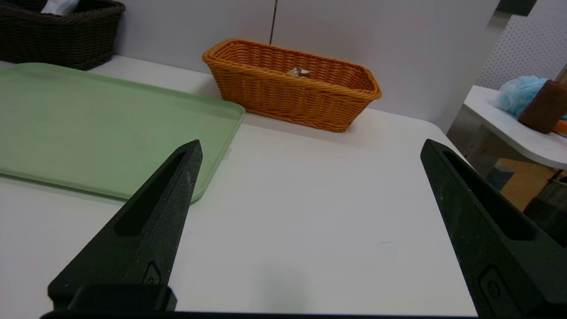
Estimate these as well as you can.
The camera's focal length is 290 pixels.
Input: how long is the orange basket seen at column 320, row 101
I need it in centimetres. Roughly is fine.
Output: Roughly 25 cm.
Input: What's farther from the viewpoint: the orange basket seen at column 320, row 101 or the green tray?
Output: The orange basket.
